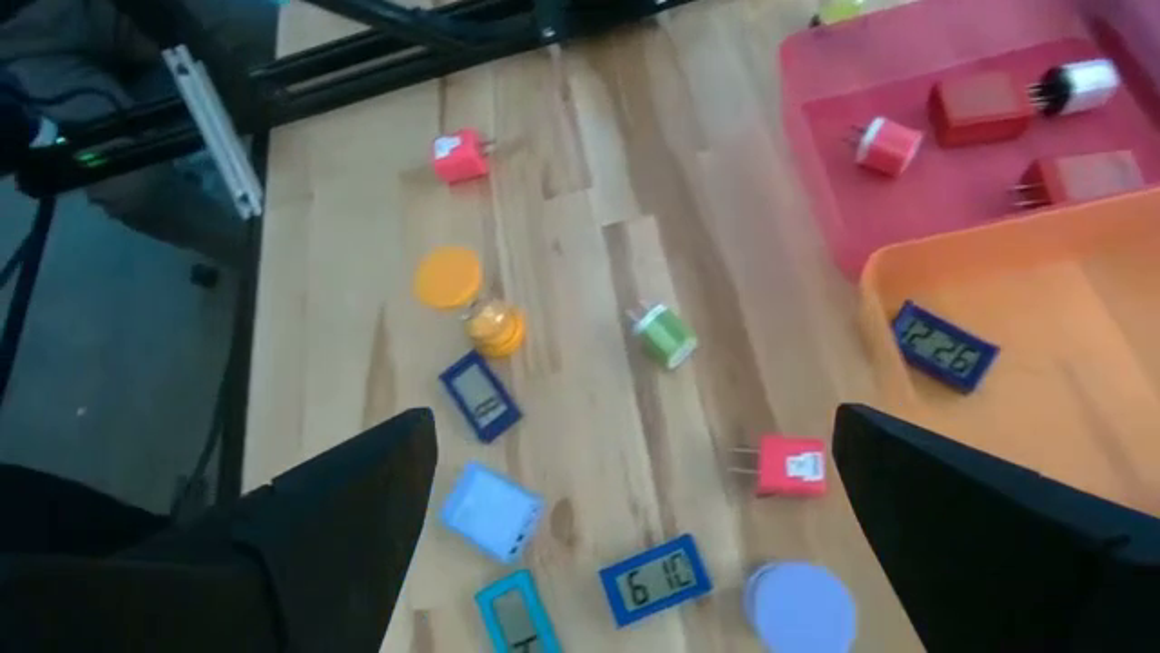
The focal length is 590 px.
**Question:** Quick check: width of the small display at column 473, row 383? Roughly is fine. Reply in plain English.
**Answer:** Something like 0.03 m.

**Question:** What's the overall length of the blue digital clock at column 658, row 579? Roughly is fine. Reply in plain English.
**Answer:** Probably 0.06 m.

**Question:** Who's farther from the camera here, the blue digital clock at column 658, row 579 or the small display at column 473, row 383? Reply in plain English.
**Answer:** The small display is more distant.

